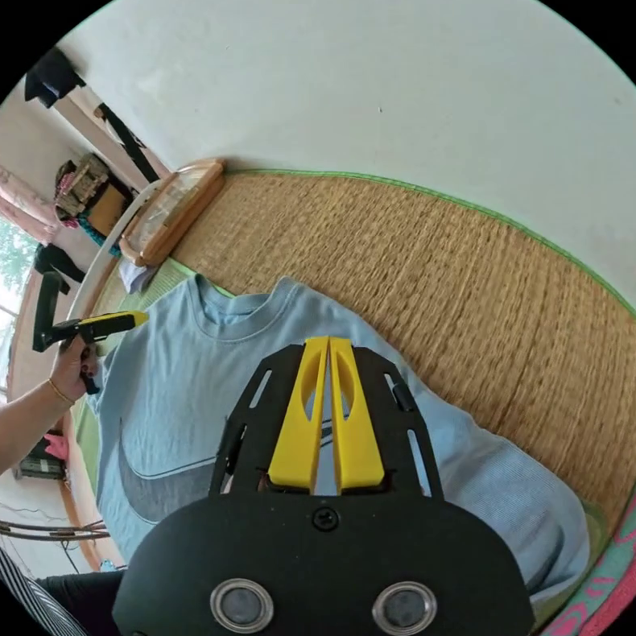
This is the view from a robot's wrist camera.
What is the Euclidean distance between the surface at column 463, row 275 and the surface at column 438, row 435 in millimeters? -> My estimate is 194 mm.
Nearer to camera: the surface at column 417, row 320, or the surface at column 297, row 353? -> Looks like the surface at column 297, row 353.
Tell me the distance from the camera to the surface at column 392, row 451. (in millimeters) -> Roughly 60 mm.
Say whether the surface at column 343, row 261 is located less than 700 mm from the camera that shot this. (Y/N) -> Y
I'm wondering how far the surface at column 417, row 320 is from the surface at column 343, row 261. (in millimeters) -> About 135 mm, straight-line.
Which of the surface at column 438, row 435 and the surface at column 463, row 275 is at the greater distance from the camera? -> My answer is the surface at column 463, row 275.
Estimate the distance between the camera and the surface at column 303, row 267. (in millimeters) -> Close to 342 mm.
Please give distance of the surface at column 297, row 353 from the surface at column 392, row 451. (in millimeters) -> Around 59 mm.
